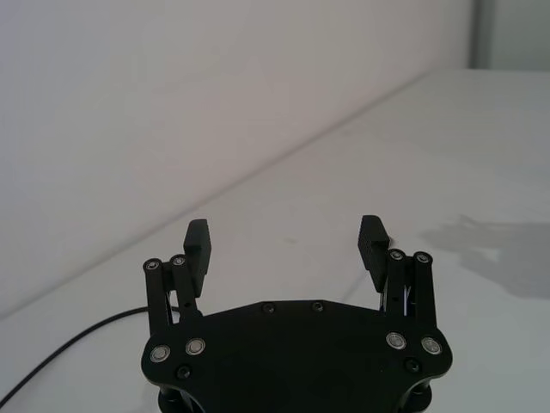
the point at (423, 240) camera distance (centimetres) ... 34.6
camera-to-point at (61, 391) distance (centimetres) ... 30.4
extra depth of the point at (80, 174) over the point at (480, 305) (centimetres) ... 12.8
nearer item, the point at (27, 80) vs the point at (516, 391) ... point at (516, 391)
Euclidean the point at (423, 240)–the point at (61, 391) (centimetres) ... 37.3
distance between the point at (490, 396) and the point at (27, 80) (centimetres) ... 48.1
